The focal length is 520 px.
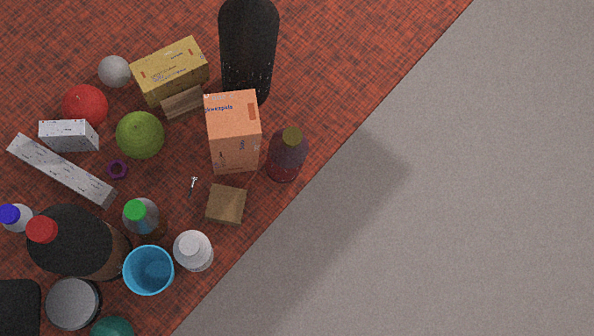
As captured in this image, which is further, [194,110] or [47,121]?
[194,110]

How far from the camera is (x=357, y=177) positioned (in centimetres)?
178.2

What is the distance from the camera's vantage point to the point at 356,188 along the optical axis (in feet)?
5.81

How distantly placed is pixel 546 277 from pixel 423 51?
1116 mm

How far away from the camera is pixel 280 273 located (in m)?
1.67

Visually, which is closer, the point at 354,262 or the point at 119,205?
the point at 119,205

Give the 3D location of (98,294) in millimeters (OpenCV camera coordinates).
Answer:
(-319, 203, 813)

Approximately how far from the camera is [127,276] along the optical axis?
0.76 meters

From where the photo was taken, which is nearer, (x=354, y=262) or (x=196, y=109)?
(x=196, y=109)

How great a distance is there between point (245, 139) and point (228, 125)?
0.03 meters

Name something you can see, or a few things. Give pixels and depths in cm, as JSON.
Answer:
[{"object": "bottle", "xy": [76, 244], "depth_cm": 60.4}, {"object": "can", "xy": [73, 303], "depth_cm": 79.5}, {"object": "box", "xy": [225, 204], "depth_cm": 86.2}]

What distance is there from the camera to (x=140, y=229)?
756mm

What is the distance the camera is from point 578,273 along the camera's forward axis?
5.840 ft

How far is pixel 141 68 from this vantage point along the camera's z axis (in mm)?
871

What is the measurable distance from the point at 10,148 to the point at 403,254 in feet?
4.12

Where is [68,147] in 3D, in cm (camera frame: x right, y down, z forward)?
(-39.1, -3.5, 87.0)

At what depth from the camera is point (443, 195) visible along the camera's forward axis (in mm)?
1800

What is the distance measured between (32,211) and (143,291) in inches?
8.82
